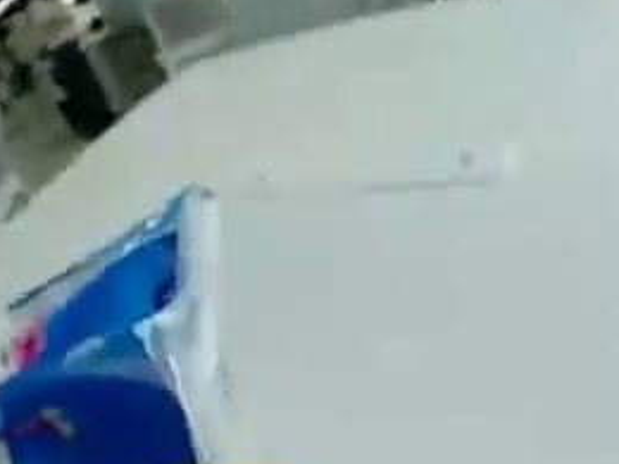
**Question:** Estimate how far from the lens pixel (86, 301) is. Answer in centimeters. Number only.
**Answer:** 16.4

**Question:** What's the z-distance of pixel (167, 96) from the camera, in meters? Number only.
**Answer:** 0.968

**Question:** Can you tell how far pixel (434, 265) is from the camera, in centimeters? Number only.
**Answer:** 32.7

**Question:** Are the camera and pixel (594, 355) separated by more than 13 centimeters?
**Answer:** Yes.

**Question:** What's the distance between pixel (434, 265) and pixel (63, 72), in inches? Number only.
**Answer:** 162.2

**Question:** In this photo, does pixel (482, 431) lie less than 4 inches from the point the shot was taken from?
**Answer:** No.

